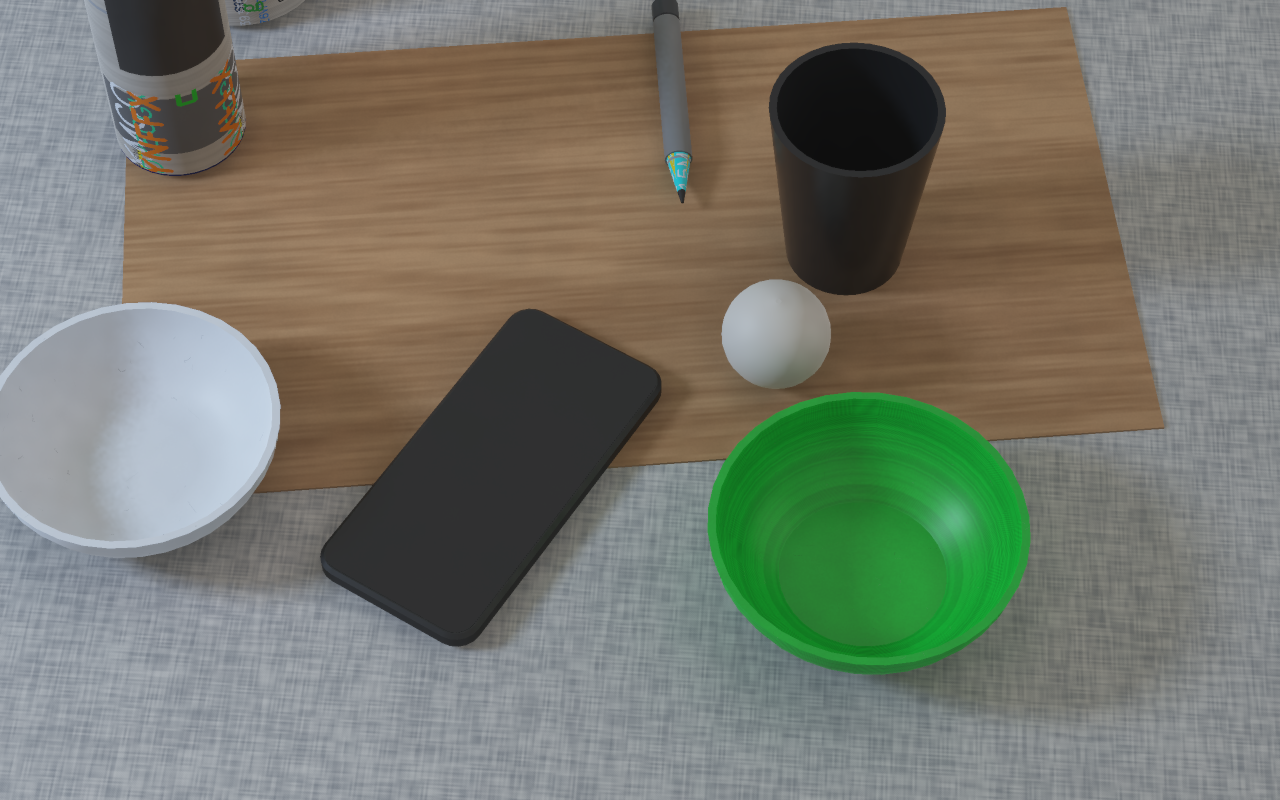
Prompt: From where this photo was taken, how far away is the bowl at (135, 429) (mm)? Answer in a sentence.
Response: The bowl at (135, 429) is at a depth of 1057 mm.

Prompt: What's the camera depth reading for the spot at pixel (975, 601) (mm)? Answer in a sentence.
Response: Relative to the camera, the spot at pixel (975, 601) sits at a depth of 1003 mm.

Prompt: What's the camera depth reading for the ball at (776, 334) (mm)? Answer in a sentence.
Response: In camera coordinates, the ball at (776, 334) has a depth of 1040 mm.

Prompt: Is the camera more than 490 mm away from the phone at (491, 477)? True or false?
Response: True.

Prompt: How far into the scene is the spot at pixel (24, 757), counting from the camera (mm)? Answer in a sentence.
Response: The distance from the camera to the spot at pixel (24, 757) is 983 mm.

